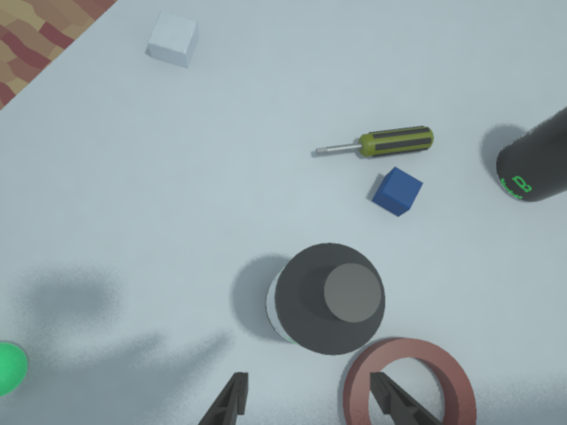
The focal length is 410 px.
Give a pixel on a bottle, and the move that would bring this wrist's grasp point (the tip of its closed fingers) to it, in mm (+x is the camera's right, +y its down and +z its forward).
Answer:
(335,294), offset (17, -19, 62)

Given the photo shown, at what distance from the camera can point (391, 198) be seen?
0.37 meters

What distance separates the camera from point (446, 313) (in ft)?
1.25

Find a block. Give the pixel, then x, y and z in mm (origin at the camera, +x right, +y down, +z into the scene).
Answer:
(397,191), at (103, -19, 374)

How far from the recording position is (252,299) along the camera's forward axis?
36.6cm

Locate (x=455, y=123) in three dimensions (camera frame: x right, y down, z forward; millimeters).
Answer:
(180, -93, 433)

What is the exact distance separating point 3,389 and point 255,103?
316 mm

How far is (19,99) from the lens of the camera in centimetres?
38.9

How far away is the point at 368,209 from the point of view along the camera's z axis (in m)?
0.40

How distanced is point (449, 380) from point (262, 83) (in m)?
0.32

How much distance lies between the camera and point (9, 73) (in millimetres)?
1220

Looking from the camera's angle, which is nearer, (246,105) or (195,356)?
(195,356)

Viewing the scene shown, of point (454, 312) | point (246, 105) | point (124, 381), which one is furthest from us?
point (246, 105)

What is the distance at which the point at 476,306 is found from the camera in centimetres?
38.6

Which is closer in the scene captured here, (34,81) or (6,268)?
(6,268)

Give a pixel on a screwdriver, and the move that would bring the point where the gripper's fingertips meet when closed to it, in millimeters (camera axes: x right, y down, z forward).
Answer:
[387, 142], offset (89, -127, 243)

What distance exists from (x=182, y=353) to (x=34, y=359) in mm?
117

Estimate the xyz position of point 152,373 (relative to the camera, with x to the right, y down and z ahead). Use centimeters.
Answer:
(-10.8, 13.3, 34.3)

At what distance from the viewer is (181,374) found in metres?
0.34

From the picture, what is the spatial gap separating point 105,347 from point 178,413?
0.08m
